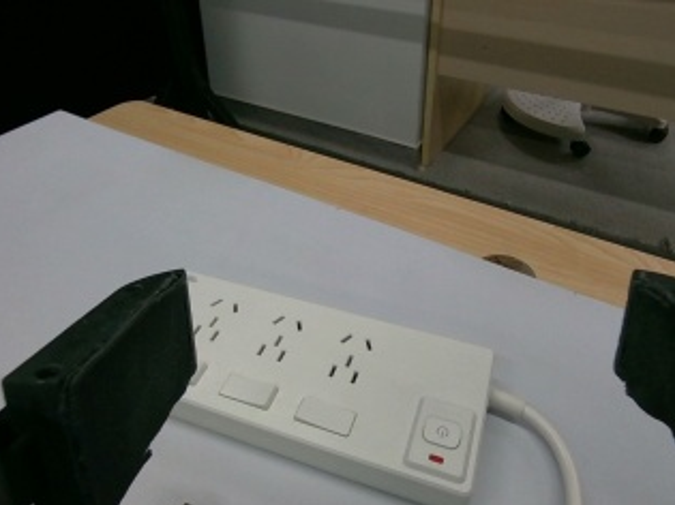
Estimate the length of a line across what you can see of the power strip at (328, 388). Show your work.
True size ≈ 8.6 cm
Opposite edges: (309, 463), (348, 313)
Size in the image = sqrt((348 - 309)^2 + (463 - 313)^2) = 155 px
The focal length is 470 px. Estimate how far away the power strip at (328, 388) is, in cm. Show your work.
Depth = focal length * true size / size in the image = 470 * 8.6 / 155 = 26.1 cm
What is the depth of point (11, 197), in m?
0.426
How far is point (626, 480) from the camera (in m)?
0.232
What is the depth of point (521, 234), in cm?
41.0
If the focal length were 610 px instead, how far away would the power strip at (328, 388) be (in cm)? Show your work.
Depth = focal length * true size / size in the image = 610 * 8.6 / 155 = 33.8 cm
